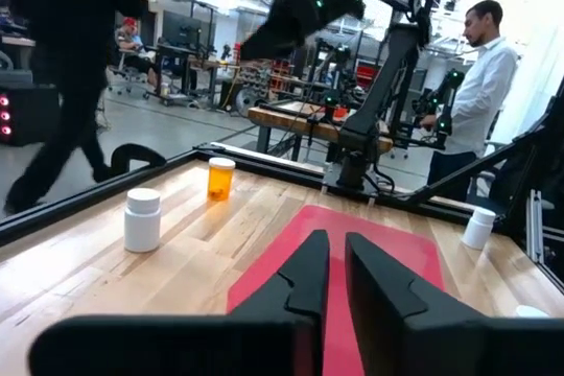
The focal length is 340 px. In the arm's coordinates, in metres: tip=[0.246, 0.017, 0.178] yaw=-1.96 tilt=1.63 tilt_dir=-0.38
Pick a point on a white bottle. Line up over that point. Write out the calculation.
White bottle: at (143, 197)
Where the gripper would land: below the image
Offset right in the image ≈ -0.187 m
Offset up in the image ≈ 0.274 m
Image right, in the arm's axes = (cos(yaw), sin(yaw)) = (cos(-1.96), sin(-1.96)) = (-0.379, -0.925)
Image up, in the arm's axes = (-sin(yaw), cos(yaw)) = (0.925, -0.379)
Move = offset right × image right + offset up × image up = -0.187 × (-0.379, -0.925) + 0.274 × (0.925, -0.379) = (0.324, 0.069) m
Goal = tip + move = (0.246, 0.017) + (0.324, 0.069) = (0.570, 0.086) m
Length of the move = √(0.324² + 0.069²) = 0.331 m
Lined up before moving (within 0.02 m)? 0.331 ≥ 0.02, so no
